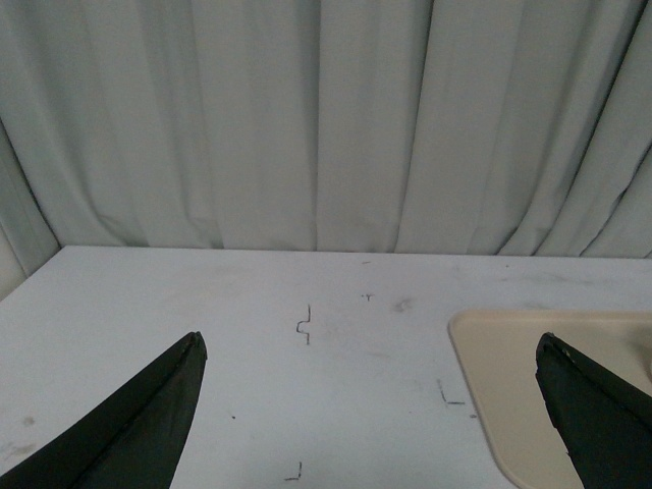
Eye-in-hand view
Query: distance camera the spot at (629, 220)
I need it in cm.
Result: 57.0cm
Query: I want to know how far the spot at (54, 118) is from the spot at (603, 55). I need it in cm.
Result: 65.0cm
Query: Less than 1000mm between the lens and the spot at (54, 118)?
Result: Yep
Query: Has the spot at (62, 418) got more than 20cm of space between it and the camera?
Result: Yep
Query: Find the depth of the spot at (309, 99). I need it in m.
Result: 0.485m
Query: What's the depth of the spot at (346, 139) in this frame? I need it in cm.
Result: 50.5cm
